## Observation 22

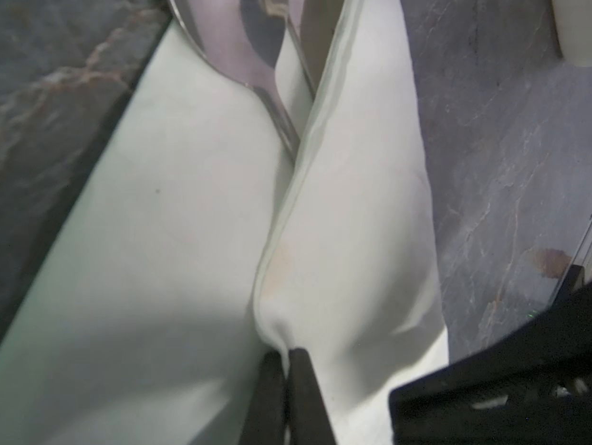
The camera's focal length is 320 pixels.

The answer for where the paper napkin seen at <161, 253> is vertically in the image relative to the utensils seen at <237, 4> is down.
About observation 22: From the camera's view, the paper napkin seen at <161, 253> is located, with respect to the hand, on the left.
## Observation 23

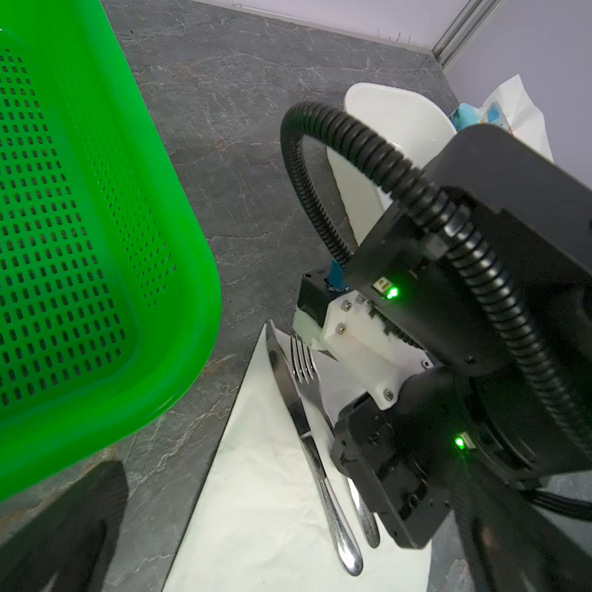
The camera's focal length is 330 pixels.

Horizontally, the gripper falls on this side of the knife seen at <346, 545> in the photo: left
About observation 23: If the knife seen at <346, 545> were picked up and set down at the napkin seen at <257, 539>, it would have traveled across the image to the left.
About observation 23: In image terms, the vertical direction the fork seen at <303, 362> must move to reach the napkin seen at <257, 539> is down.
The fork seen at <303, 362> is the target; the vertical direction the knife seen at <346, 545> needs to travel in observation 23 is up.
